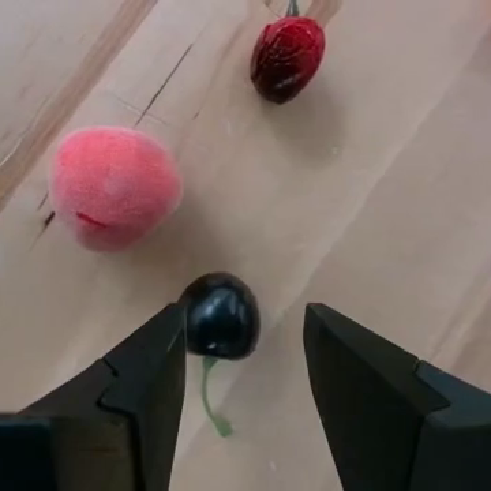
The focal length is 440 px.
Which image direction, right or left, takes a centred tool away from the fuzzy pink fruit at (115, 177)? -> right
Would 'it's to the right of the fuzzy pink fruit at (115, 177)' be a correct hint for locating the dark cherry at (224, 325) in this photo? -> yes
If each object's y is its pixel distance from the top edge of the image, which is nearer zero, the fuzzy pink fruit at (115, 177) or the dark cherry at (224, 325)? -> the fuzzy pink fruit
